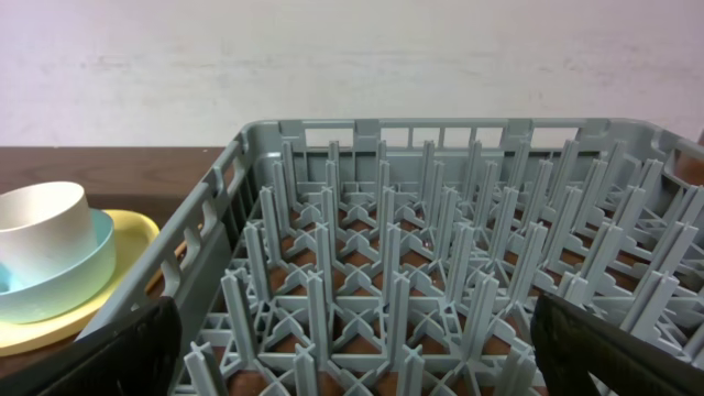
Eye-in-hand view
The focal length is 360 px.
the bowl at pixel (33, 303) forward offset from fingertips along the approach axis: 145 mm
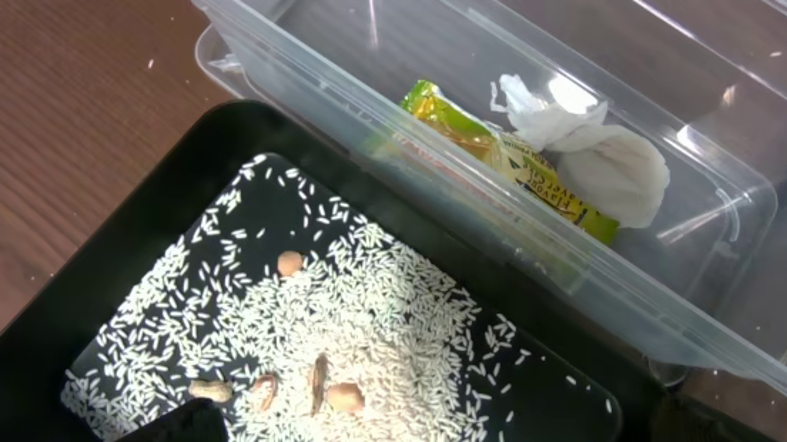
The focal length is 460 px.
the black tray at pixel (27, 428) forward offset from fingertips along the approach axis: 87 mm
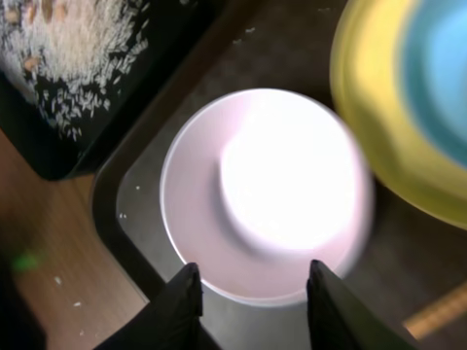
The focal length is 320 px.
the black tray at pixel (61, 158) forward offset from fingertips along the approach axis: 175 mm
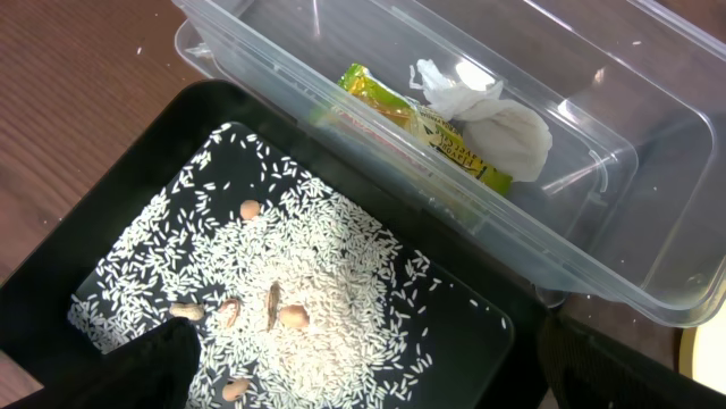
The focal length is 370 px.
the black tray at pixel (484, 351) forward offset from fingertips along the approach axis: 100 mm
